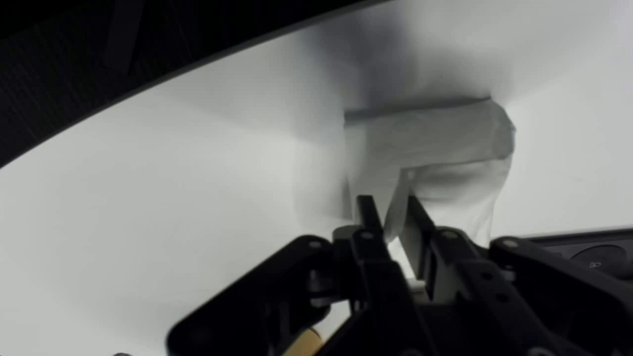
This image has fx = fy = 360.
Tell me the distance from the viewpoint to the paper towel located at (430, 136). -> I'd say 17.5 centimeters.
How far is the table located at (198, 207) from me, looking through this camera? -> The table located at (198, 207) sits about 23.7 centimeters away.
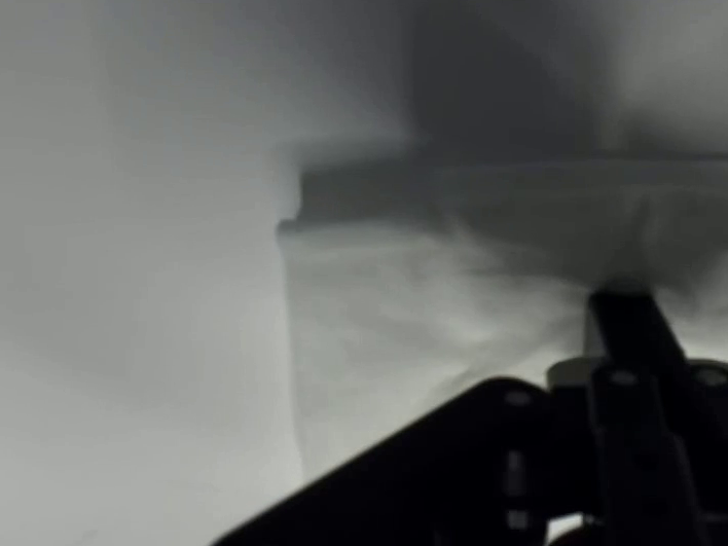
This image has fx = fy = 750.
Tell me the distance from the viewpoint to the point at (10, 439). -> I'd say 19.8 centimeters.
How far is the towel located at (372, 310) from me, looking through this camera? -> The towel located at (372, 310) sits about 17.0 centimeters away.
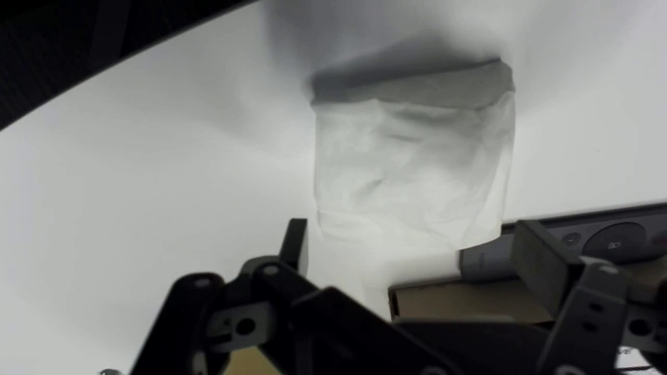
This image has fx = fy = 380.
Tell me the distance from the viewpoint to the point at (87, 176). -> I'd say 21.8 centimeters.
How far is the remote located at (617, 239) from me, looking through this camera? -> The remote located at (617, 239) sits about 25.4 centimeters away.
